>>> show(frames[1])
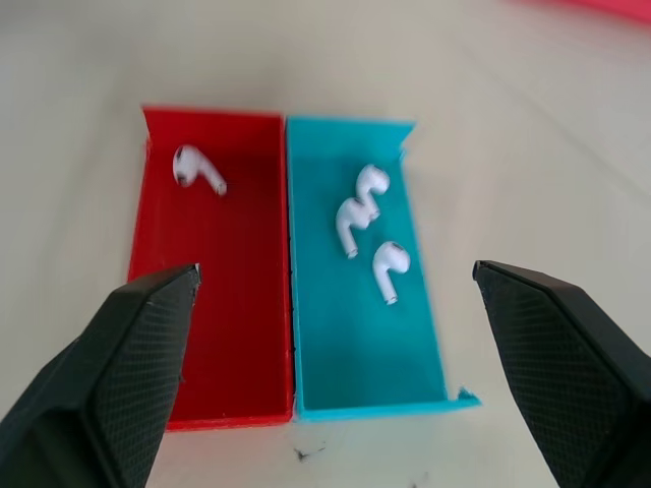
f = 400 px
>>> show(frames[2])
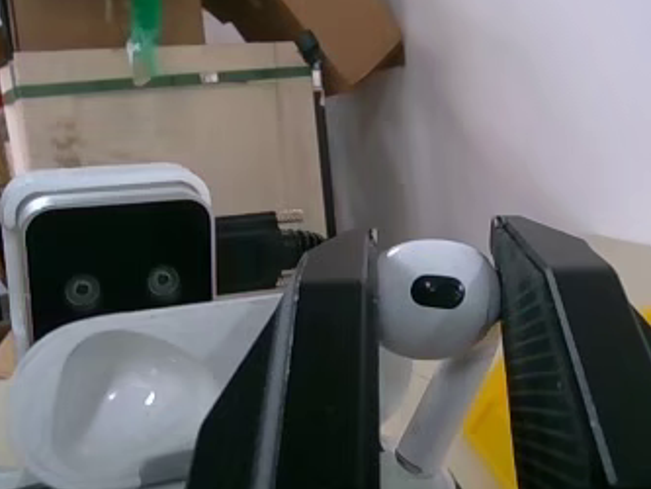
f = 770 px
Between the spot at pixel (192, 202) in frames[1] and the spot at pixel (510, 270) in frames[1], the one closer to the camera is the spot at pixel (510, 270) in frames[1].
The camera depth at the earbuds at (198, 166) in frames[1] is 22.8 cm.
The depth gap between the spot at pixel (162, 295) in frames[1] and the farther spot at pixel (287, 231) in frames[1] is 12.7 cm.
